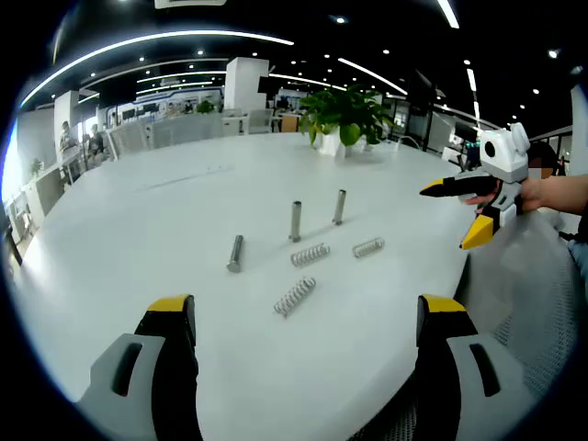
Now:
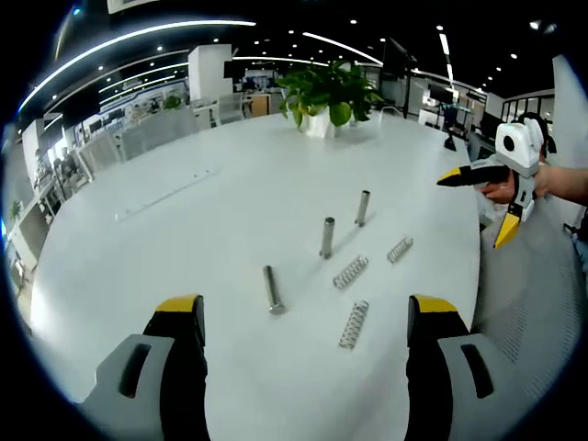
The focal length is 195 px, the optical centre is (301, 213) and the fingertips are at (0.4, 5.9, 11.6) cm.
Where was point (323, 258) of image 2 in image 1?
[292, 241]
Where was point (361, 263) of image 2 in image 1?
[323, 249]
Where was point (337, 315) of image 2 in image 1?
[284, 285]
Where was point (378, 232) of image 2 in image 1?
[352, 231]
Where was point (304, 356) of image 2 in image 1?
[241, 310]
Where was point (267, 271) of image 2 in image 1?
[239, 238]
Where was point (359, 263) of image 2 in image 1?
[321, 249]
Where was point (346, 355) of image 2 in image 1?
[281, 321]
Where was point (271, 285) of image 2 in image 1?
[238, 248]
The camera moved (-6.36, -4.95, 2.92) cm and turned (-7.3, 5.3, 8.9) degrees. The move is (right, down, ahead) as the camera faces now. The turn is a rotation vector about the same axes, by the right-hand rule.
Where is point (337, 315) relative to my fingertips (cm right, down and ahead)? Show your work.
In image 1: (284, 285)
Lens distortion: too large to triangulate
Depth ≈ 18.0 cm
Right of the camera ≈ 3.7 cm
Down from the camera ≈ 10.5 cm
From the fingertips = (right, down, depth) − fingertips = (3.7, 10.5, 18.0) − (0.4, 5.9, 11.6) = (3.3, 4.6, 6.4) cm
Between the fingers? no
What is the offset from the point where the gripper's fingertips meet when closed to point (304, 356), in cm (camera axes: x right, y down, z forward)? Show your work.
In image 1: (241, 310)
Lens distortion: too large to triangulate
Depth ≈ 14.5 cm
Right of the camera ≈ 0.3 cm
Down from the camera ≈ 13.3 cm
From the fingertips = (right, down, depth) − fingertips = (0.3, 13.3, 14.5) − (0.4, 5.9, 11.6) = (-0.1, 7.4, 2.9) cm
Between the fingers? no
